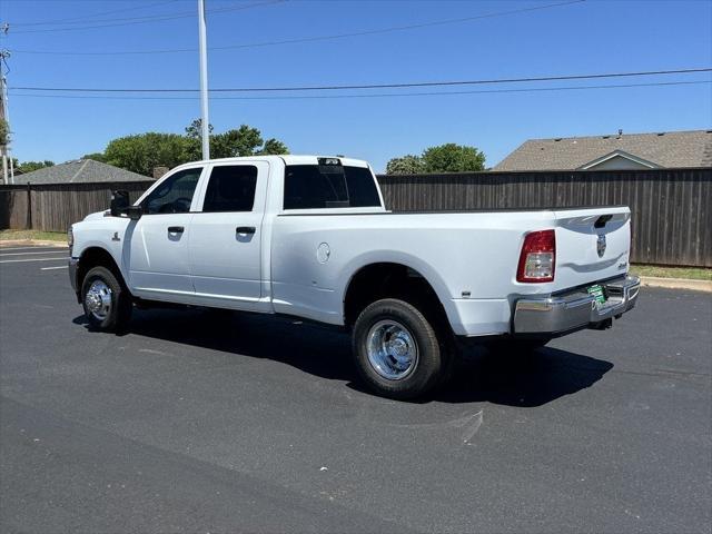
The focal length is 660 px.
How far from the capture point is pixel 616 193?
14.2 metres

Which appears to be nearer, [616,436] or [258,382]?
[616,436]

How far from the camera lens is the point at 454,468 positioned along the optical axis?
4.02m

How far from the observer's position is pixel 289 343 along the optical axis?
7.44 metres

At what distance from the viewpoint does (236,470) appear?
4000 millimetres

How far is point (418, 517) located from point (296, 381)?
2.68 m

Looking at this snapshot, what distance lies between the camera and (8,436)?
455 cm

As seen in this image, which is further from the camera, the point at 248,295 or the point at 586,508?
the point at 248,295

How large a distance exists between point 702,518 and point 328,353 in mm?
4161

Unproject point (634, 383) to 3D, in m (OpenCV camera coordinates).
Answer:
(2.46, 1.03, 5.83)

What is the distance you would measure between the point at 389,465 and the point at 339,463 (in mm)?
313

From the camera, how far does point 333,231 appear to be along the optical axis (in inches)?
218

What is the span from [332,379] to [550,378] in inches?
77.6

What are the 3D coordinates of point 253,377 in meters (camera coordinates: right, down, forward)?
(-0.94, 1.01, 6.03)

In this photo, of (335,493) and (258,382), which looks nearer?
(335,493)

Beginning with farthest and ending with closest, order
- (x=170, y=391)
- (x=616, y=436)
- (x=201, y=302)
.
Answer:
(x=201, y=302), (x=170, y=391), (x=616, y=436)

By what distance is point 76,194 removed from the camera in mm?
25266

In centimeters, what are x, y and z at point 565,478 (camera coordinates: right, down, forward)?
(123, 125, 388)

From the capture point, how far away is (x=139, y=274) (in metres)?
7.34

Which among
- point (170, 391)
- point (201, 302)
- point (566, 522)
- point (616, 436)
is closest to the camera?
point (566, 522)

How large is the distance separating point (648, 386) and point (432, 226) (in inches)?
99.1

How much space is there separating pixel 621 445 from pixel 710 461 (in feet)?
1.72

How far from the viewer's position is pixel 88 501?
3.59 m
